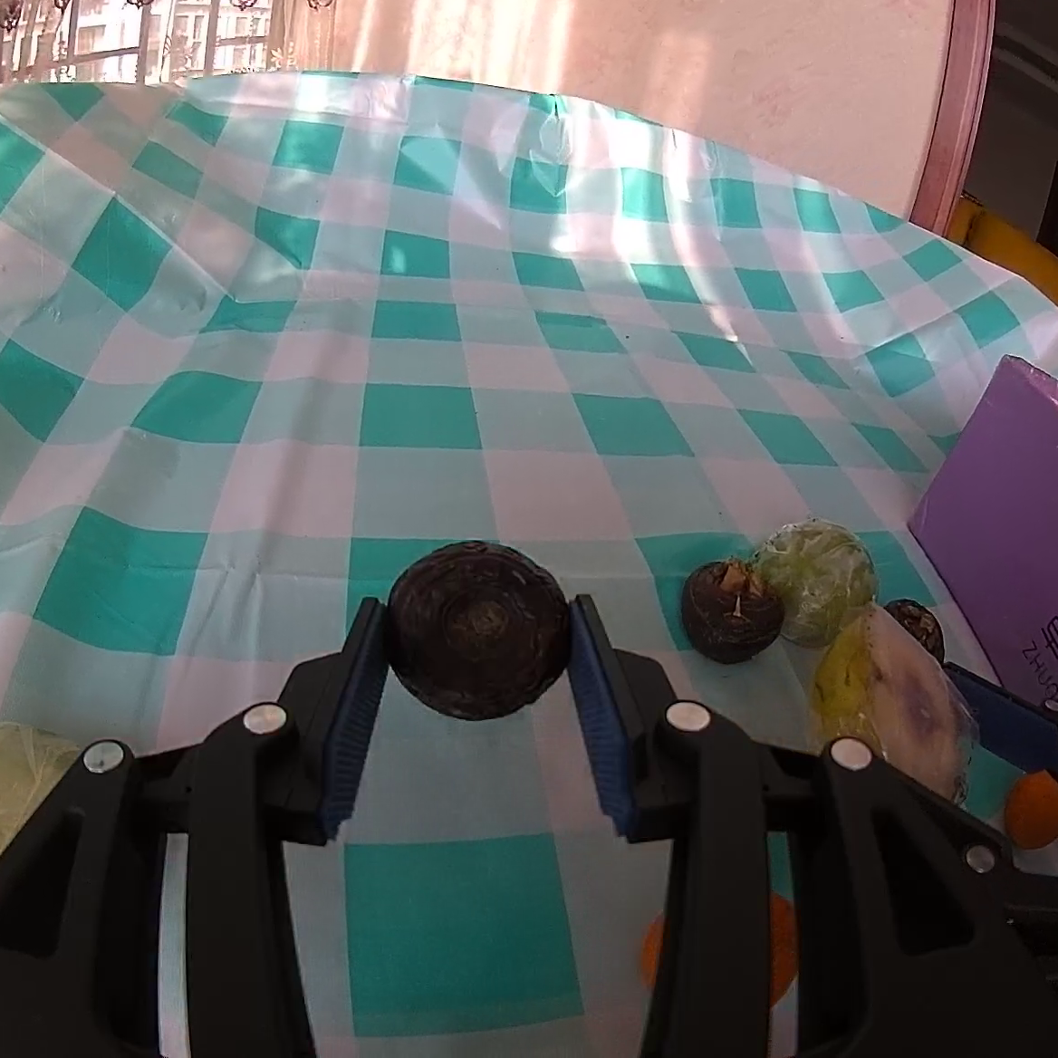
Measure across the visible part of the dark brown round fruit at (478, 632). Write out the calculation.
True span ≈ 3.8 cm
Opposite edges: (478, 541), (478, 720)
Span in the image = 720 − 541 = 179 px
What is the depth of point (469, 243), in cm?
46.1
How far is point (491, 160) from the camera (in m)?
0.468
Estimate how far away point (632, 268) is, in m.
0.482
